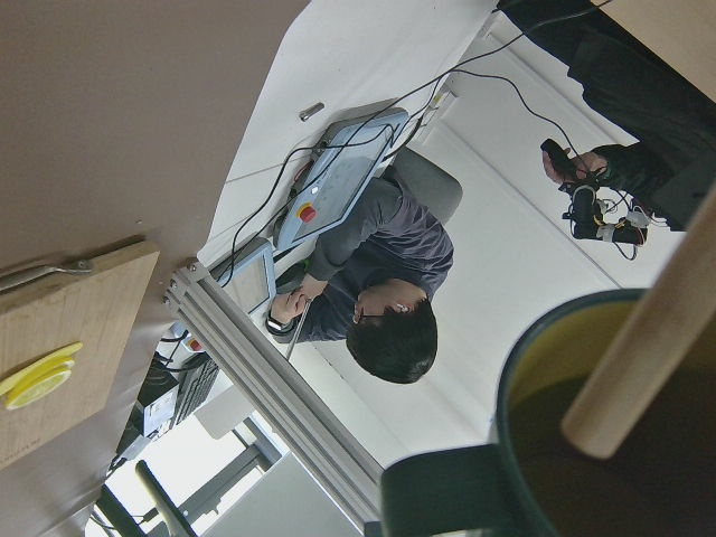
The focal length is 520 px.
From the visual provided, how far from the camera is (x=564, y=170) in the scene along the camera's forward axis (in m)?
1.093

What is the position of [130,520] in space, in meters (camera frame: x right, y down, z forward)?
(-0.518, 0.566, 1.178)

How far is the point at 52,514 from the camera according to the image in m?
0.962

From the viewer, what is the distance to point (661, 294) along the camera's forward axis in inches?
4.26

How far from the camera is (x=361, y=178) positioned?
1029 mm

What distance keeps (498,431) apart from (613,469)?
0.092 metres

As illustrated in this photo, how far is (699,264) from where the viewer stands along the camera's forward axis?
103 millimetres

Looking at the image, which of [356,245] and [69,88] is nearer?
[69,88]

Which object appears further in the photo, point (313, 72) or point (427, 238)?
point (427, 238)

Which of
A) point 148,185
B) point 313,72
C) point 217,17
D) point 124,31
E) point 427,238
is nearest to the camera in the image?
point 124,31

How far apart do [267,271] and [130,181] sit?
663mm

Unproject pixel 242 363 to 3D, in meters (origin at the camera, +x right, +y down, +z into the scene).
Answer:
(-0.119, 0.093, 0.531)

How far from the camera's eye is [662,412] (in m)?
0.170

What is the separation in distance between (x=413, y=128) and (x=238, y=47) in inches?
32.69

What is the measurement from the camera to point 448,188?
1577 mm

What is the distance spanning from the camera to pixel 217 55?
350mm

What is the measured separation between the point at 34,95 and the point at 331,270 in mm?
1001

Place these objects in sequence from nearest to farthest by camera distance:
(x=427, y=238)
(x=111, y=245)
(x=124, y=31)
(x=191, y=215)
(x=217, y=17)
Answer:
(x=124, y=31)
(x=217, y=17)
(x=111, y=245)
(x=191, y=215)
(x=427, y=238)

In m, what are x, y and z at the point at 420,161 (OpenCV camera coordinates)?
(0.188, -0.337, 1.596)

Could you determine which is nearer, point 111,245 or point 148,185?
point 148,185

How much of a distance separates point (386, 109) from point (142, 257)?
1.960 feet

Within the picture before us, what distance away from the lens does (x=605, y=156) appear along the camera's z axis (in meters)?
1.173

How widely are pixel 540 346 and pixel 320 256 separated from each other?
3.651 ft
